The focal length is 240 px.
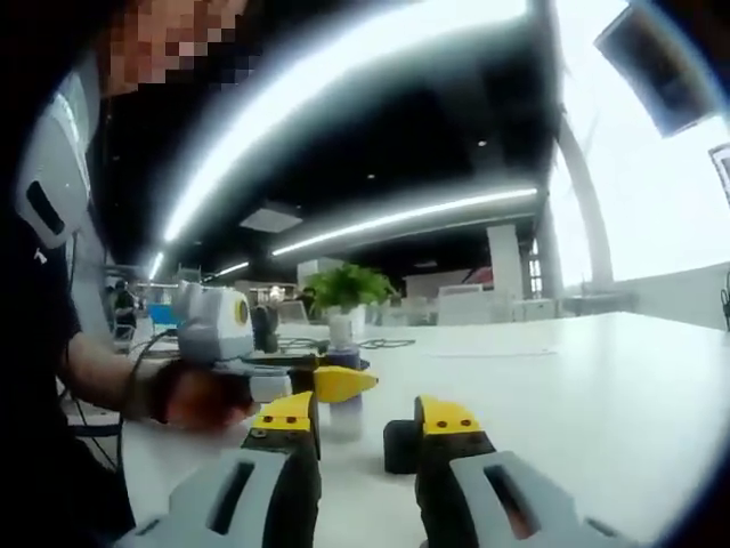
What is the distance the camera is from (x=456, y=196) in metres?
3.76

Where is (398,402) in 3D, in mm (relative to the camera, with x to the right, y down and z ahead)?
(28, 154, 282)

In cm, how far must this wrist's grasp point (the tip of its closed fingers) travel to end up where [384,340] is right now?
69.0

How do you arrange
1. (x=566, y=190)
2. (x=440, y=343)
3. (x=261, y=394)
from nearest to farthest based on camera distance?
(x=261, y=394) < (x=440, y=343) < (x=566, y=190)

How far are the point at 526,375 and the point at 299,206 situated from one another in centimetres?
398.6

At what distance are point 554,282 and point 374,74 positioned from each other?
13.784ft

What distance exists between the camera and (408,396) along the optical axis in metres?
0.30

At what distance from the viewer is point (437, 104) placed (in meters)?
1.85

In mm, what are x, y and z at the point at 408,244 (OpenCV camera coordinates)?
(707, -835, 5285)

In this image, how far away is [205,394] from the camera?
5.87 inches

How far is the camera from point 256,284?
4.94 metres

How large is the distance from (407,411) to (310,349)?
499 millimetres

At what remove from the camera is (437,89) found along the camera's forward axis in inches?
64.85

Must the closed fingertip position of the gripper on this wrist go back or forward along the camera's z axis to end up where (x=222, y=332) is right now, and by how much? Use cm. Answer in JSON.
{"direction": "forward", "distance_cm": 4.3}

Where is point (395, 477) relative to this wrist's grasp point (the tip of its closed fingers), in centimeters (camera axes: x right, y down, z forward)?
(0.2, 8.3, 0.2)

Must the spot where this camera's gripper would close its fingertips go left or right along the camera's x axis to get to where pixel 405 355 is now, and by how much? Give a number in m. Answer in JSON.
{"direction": "right", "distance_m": 0.059}

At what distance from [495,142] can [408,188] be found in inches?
60.71

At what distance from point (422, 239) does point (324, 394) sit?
5.27 metres

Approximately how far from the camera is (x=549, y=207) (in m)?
3.28

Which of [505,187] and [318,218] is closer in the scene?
[505,187]

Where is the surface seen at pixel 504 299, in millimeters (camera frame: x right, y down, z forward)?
(739, 99, 1259)

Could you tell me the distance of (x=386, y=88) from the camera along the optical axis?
1.65 metres

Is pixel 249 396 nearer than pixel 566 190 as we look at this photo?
Yes

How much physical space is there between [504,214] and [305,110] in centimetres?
413.1

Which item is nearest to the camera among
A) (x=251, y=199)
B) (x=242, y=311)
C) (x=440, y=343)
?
(x=242, y=311)

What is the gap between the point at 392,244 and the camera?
534.8 centimetres
